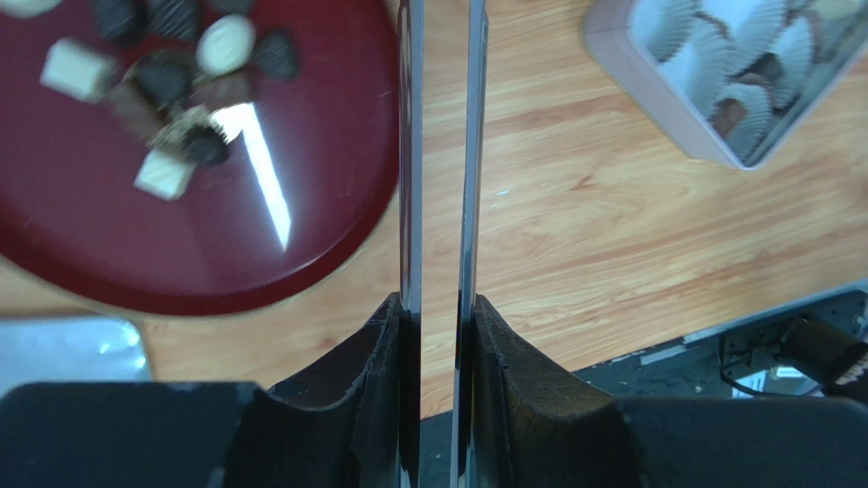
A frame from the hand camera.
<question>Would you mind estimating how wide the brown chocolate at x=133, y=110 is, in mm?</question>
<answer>22 mm.</answer>
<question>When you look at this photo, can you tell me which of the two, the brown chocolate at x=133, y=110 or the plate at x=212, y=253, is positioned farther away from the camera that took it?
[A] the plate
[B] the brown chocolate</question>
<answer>A</answer>
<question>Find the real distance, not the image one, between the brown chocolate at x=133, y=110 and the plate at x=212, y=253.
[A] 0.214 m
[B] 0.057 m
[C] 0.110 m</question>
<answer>C</answer>
